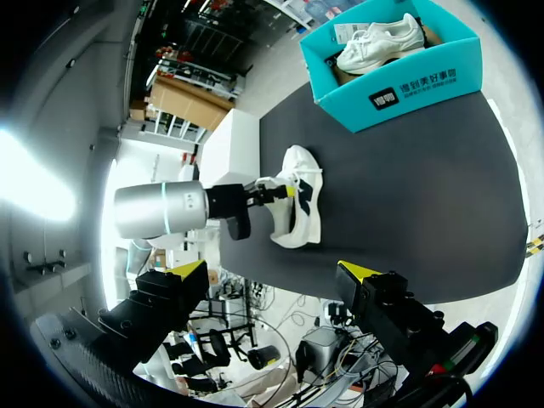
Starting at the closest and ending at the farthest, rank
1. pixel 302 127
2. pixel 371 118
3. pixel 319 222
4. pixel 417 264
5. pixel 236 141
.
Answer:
pixel 417 264 < pixel 371 118 < pixel 319 222 < pixel 302 127 < pixel 236 141

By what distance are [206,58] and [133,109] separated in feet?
7.905

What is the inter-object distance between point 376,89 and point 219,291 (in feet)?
8.746

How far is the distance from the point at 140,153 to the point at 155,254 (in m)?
2.799

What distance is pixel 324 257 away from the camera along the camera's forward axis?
1.425ft

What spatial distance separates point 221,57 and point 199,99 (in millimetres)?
1868

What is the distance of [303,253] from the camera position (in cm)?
48.8

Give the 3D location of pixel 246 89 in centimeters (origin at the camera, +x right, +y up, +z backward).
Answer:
(-49.7, 209.3, -291.4)

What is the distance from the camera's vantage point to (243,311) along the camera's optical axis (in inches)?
72.54

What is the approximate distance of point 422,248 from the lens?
25.0 centimetres

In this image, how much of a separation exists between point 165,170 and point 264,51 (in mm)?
3978

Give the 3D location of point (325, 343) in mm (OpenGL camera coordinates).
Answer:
(314, -869, -800)

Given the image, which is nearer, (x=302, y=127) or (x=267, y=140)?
(x=302, y=127)

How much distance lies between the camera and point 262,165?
707 millimetres

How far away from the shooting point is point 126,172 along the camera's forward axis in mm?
3563

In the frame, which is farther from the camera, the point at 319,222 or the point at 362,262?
the point at 319,222

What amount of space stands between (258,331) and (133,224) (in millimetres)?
2162

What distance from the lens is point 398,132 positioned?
309 millimetres

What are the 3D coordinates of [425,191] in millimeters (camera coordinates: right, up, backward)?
(298, 17, -259)

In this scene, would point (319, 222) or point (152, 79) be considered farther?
point (152, 79)

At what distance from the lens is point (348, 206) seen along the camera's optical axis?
40.2 cm

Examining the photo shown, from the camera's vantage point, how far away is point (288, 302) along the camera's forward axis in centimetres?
148.8

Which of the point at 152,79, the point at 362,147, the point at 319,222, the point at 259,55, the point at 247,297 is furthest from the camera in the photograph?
the point at 152,79
